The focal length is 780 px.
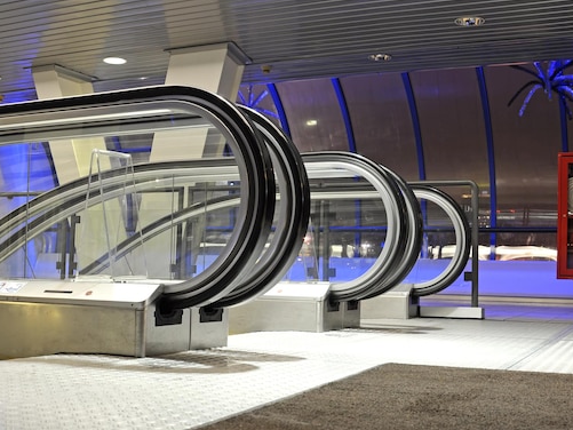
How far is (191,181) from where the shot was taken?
16.7ft

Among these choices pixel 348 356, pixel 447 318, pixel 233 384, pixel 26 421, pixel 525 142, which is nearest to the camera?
pixel 26 421

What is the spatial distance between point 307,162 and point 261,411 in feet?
14.8

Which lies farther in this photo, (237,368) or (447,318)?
(447,318)

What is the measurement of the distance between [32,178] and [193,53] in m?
5.94

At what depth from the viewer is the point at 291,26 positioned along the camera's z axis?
973 cm

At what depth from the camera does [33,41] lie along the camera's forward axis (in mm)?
10893

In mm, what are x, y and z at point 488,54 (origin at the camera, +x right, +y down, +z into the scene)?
(2796, -2219, 10844)

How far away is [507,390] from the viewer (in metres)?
3.33

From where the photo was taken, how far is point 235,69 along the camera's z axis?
442 inches

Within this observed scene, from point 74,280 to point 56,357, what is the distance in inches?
29.8

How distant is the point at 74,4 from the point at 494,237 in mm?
11821

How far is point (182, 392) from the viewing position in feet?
10.5

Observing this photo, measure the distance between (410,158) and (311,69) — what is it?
8566mm

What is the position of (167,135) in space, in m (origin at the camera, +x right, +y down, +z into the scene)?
(-0.74, -0.50, 4.90)

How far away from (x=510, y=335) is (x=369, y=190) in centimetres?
188

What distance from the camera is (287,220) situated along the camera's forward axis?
5262 mm

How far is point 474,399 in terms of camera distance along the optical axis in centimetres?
308

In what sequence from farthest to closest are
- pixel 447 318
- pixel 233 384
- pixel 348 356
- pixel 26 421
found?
pixel 447 318 → pixel 348 356 → pixel 233 384 → pixel 26 421

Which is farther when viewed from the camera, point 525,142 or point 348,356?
point 525,142

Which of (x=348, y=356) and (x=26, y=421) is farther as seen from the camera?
(x=348, y=356)

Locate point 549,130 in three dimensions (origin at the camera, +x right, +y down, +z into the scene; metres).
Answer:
(6.16, -1.97, 18.39)

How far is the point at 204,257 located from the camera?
497 cm
